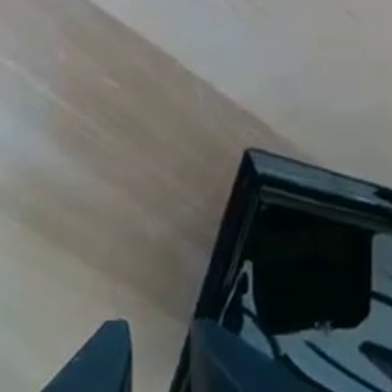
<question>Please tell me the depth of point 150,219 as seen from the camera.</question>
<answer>12.4 cm</answer>
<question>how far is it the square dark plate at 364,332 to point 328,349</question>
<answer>0.8 cm</answer>
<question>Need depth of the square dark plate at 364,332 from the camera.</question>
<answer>12.6 cm</answer>
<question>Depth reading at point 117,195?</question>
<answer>12.3 cm</answer>
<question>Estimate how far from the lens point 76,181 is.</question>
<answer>12.1 cm</answer>
